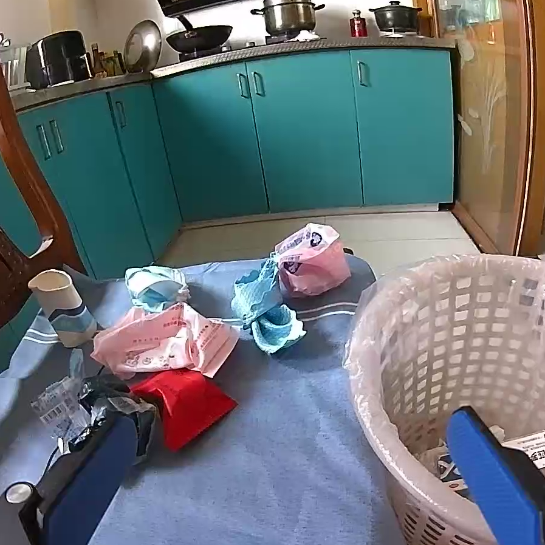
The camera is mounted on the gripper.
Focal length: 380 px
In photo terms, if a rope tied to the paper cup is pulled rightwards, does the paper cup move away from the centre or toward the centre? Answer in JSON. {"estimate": "toward the centre"}
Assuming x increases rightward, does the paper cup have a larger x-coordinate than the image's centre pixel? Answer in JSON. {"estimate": "no"}
